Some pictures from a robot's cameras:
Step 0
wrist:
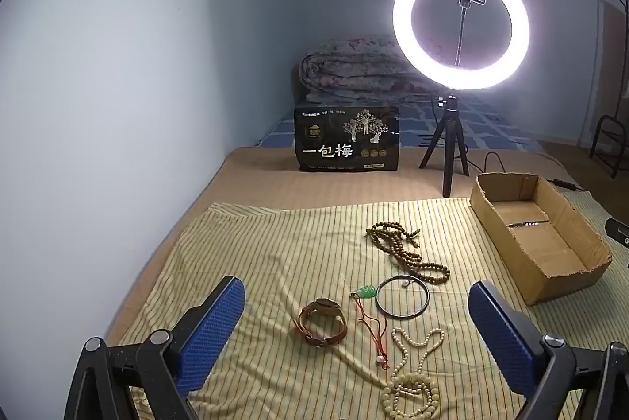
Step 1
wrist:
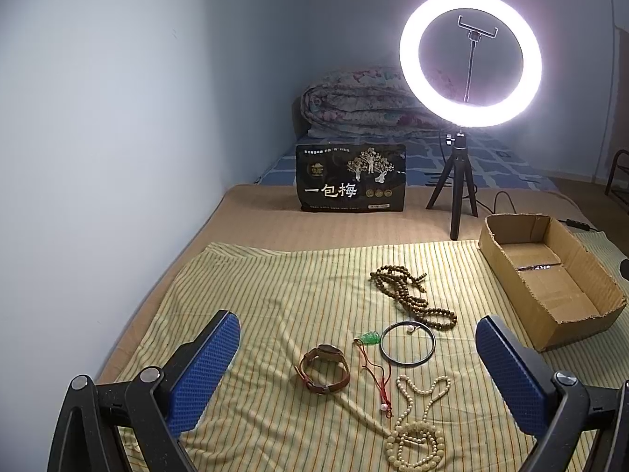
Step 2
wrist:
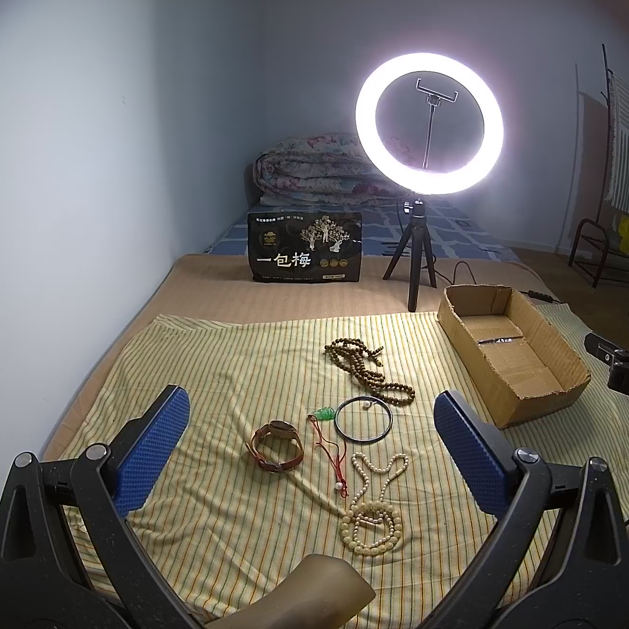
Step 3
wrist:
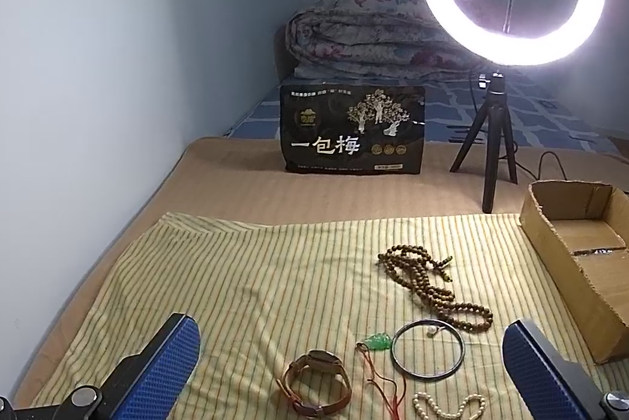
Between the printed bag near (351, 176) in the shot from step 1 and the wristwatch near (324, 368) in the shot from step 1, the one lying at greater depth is the printed bag.
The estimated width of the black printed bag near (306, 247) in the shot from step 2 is 151 mm.
